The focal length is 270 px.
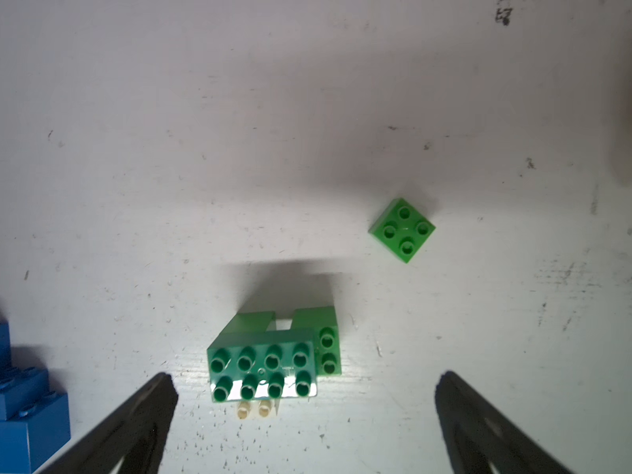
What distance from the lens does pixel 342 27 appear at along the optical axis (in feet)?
0.658

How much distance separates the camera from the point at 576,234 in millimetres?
208

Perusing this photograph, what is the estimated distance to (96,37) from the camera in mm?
201

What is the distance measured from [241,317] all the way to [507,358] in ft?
0.684

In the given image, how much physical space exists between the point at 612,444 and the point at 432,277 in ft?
0.604

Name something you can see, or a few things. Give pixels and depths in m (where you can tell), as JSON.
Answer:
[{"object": "white brick", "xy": [254, 410]}, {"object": "loose green brick", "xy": [402, 229], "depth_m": 0.190}]

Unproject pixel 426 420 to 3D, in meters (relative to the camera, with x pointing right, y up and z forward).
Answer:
(0.087, -0.136, 0.217)

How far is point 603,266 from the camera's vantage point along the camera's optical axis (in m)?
0.209

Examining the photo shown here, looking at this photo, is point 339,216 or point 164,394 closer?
point 164,394

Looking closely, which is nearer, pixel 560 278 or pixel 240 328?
pixel 240 328

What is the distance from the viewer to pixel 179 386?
217 mm

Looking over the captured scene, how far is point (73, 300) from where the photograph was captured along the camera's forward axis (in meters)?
0.213

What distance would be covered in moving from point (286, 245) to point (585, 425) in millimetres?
267

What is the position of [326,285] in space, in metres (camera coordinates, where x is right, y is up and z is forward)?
(0.008, -0.035, 0.212)

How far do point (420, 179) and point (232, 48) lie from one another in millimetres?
172

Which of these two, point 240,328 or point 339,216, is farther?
point 339,216

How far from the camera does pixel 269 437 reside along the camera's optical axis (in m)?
0.219

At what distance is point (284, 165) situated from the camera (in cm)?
20.6
